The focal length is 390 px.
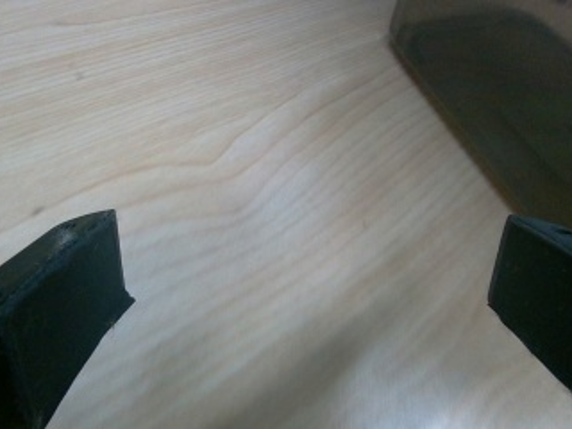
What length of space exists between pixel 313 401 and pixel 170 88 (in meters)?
0.142

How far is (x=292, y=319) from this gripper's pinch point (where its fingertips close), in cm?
3.3

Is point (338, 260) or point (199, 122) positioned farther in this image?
point (199, 122)

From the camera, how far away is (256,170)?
0.160 metres

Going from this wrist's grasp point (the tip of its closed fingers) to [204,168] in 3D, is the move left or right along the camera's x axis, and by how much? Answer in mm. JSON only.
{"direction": "left", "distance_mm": 38}

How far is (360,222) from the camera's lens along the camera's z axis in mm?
156

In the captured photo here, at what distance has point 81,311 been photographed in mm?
75

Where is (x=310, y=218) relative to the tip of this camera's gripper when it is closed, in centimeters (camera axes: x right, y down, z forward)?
(0.4, -0.6, 3.9)

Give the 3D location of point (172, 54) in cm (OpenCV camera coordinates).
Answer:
(-5.6, -7.8, 18.7)

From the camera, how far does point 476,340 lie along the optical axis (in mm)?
139

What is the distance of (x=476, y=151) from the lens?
0.617 feet

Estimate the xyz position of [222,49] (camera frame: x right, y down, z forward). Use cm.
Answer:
(-3.2, -8.4, 19.4)

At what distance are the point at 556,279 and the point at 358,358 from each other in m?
0.069

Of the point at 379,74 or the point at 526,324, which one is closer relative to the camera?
the point at 526,324

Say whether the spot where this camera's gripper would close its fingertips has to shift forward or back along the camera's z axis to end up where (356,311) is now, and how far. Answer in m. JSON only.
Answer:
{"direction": "forward", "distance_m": 0.023}

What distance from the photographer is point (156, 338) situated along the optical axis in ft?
0.397

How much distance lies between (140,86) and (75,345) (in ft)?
0.434

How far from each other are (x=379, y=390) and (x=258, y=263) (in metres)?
0.058

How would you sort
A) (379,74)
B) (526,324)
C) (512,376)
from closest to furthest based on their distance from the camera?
(526,324)
(512,376)
(379,74)

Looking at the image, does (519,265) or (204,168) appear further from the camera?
(204,168)

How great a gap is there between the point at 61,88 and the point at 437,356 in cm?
18.4

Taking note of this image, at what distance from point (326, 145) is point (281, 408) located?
10.7 centimetres

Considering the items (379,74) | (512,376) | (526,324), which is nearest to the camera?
(526,324)

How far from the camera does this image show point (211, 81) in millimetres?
182

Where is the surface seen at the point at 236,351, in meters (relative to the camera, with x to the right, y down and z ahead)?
(-0.016, 0.043, 0.121)

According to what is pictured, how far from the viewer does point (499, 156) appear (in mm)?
188

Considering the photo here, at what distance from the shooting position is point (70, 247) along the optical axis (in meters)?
0.072
